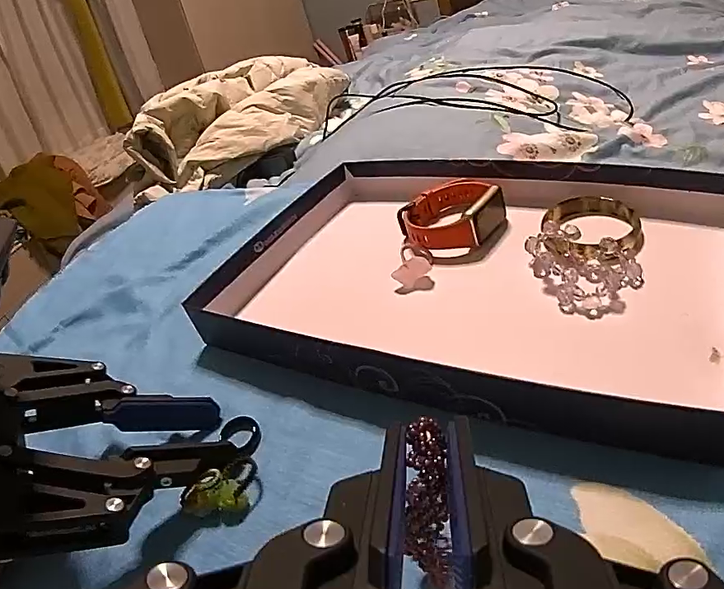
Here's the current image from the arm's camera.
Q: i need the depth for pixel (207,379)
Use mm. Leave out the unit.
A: 285
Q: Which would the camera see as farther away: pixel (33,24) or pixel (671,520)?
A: pixel (33,24)
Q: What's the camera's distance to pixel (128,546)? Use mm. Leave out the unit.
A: 201
